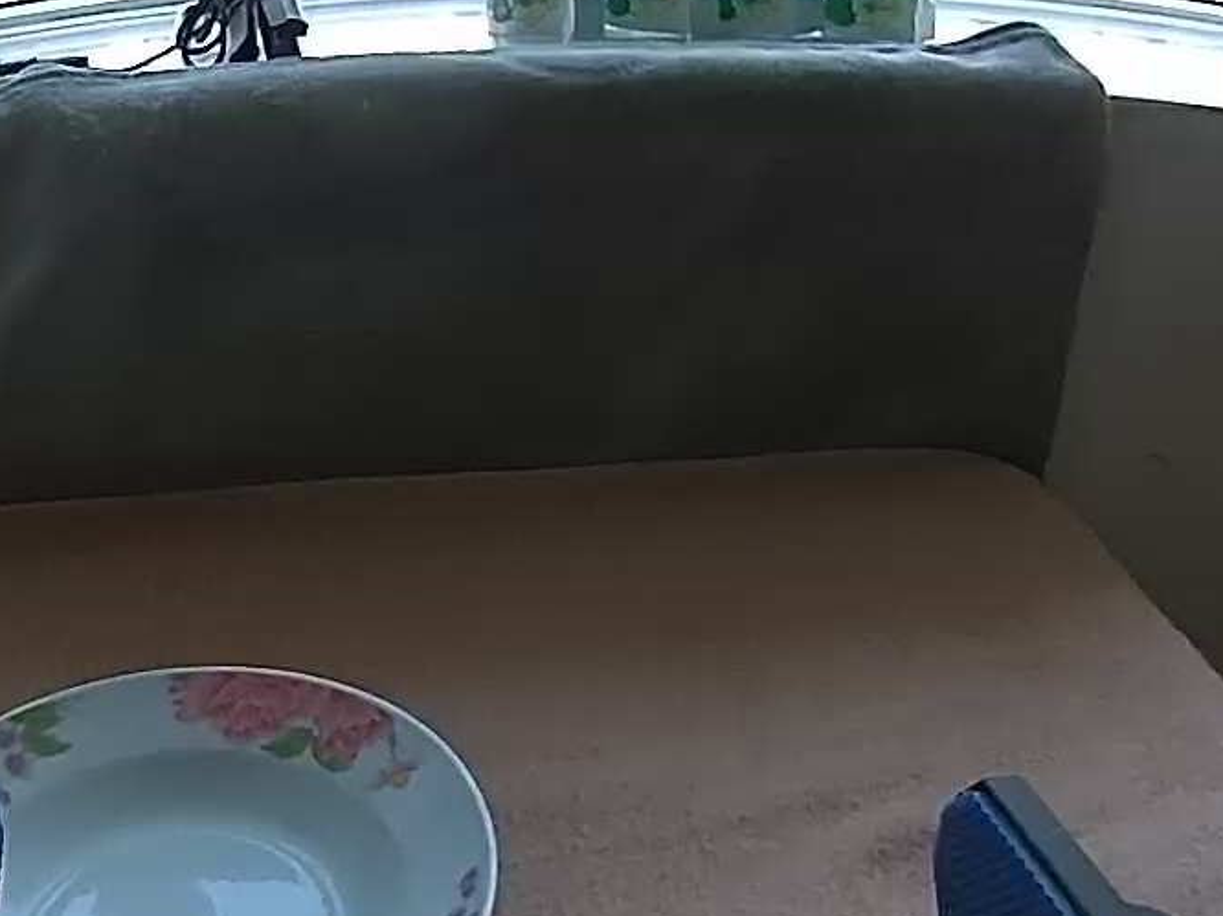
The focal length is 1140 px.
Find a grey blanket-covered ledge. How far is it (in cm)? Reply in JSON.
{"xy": [267, 254], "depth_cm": 43.2}
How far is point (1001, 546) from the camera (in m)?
0.436
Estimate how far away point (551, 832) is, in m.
0.325
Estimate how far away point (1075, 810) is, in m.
0.306
